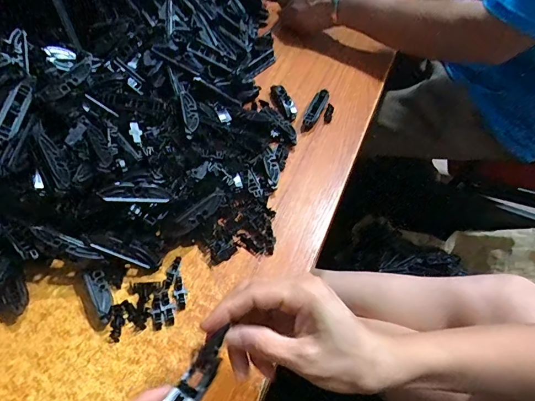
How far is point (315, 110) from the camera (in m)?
0.53
